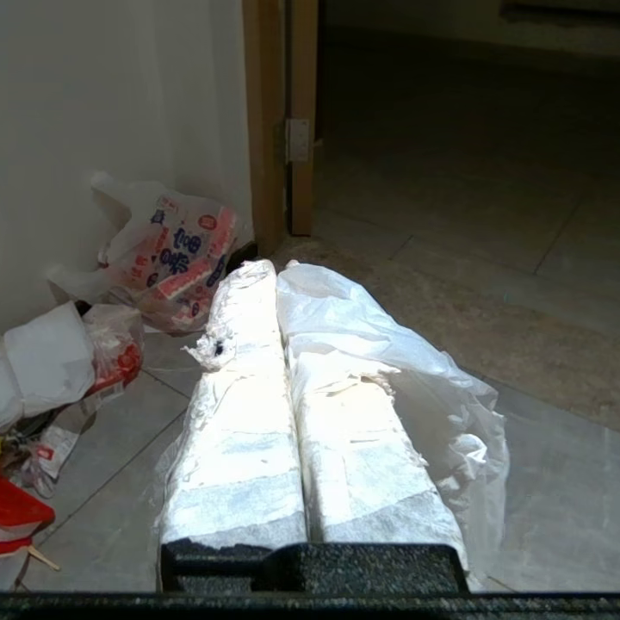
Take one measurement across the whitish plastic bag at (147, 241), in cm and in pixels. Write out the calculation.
Physical size ≈ 25.1 cm
Opposite edges: (124, 302), (168, 188)
Apparent size = √((168 - 124)² + (302 - 188)²) = 122 px
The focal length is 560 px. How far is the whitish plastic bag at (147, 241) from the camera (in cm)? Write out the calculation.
Depth = focal length × physical size / apparent size = 560 × 25.1 / 122 = 115.2 cm
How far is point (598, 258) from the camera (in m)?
1.284
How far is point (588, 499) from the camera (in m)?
0.826
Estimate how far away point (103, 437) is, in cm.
97.7
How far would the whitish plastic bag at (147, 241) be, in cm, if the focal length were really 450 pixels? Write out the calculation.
Depth = focal length × physical size / apparent size = 450 × 25.1 / 122 = 92.6 cm
